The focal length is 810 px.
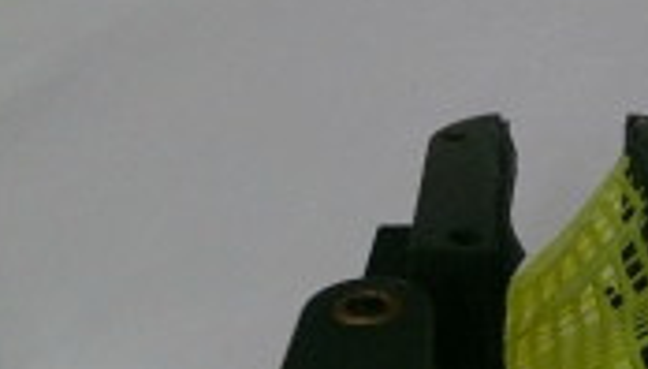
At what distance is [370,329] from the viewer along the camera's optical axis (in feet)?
0.235

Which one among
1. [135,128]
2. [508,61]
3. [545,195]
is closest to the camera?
[545,195]

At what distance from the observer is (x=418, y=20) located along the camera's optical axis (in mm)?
197

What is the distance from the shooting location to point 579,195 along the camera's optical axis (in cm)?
15.2

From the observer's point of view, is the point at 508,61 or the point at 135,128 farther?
the point at 135,128

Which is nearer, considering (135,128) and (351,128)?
(351,128)

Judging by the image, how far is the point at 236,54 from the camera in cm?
21.0

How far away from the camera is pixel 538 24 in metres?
0.184

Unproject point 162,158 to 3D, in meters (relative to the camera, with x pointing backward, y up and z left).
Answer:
(-0.196, 0.006, 0.035)

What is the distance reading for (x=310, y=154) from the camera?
18.2cm

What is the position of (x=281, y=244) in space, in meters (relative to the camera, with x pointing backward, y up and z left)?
(-0.170, -0.012, 0.008)

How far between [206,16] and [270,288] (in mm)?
89

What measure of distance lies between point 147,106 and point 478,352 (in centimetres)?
14.6

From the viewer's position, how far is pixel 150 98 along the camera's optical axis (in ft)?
0.689

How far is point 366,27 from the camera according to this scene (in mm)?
201

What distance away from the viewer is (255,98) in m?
0.199

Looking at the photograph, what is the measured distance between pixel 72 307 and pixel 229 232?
34 mm

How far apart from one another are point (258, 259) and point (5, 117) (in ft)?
0.292

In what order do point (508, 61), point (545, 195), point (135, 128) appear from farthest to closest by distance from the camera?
point (135, 128) > point (508, 61) > point (545, 195)

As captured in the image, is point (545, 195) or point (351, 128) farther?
point (351, 128)

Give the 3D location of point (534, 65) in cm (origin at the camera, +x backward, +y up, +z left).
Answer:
(-17.6, 2.7, -4.7)

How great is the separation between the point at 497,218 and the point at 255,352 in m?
0.082

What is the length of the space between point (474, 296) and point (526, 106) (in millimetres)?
100
